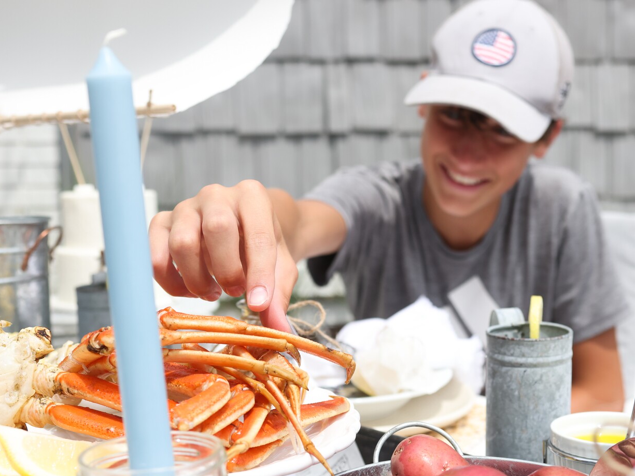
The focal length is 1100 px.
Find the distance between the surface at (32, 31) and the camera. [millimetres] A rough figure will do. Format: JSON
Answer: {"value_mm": 1238}
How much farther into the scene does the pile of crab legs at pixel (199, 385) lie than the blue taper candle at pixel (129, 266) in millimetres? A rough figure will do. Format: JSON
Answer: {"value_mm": 245}
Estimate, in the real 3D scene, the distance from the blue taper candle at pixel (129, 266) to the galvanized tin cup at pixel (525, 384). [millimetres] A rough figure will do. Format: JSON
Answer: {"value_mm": 405}
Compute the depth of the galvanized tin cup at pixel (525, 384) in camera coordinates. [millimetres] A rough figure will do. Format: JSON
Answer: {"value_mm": 876}
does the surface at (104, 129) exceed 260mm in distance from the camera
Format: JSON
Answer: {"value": true}
